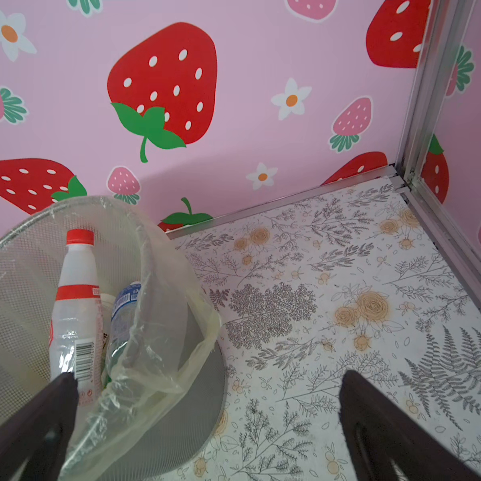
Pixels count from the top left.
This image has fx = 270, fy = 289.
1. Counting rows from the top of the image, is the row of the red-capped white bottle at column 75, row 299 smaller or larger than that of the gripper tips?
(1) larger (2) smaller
(2)
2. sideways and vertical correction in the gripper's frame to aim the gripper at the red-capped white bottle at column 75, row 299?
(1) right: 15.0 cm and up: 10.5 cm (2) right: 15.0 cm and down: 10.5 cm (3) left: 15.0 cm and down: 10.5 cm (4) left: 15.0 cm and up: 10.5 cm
(3)
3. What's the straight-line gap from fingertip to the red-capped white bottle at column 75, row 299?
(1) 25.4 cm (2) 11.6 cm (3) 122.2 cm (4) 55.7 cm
(1)
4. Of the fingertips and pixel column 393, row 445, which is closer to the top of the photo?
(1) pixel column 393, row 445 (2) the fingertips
(2)
